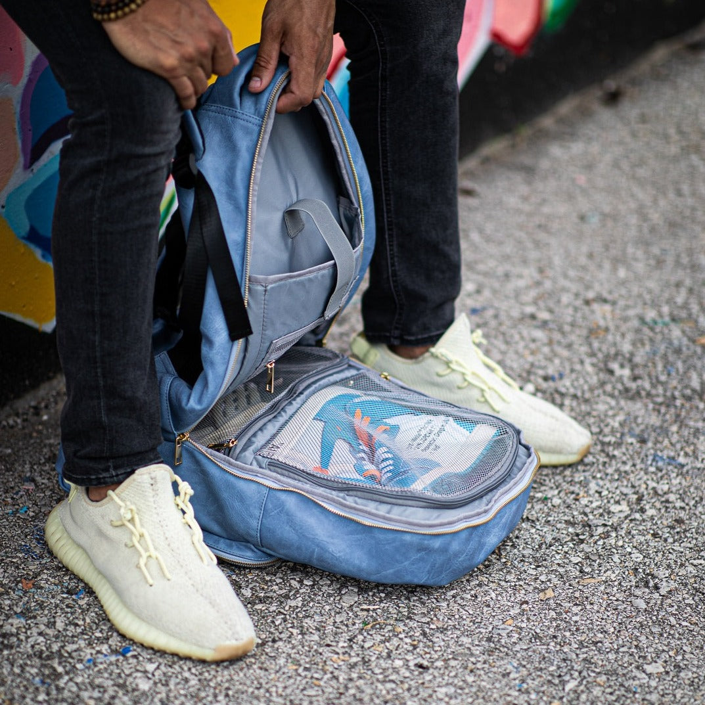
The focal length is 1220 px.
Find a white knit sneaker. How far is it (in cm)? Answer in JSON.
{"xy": [481, 389], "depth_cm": 144.7}
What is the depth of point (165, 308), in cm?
131.7
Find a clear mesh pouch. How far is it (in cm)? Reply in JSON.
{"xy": [364, 434], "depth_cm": 129.5}
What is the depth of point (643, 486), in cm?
143.3
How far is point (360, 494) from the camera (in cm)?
123.1
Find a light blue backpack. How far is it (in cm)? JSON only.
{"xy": [290, 389], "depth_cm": 132.1}
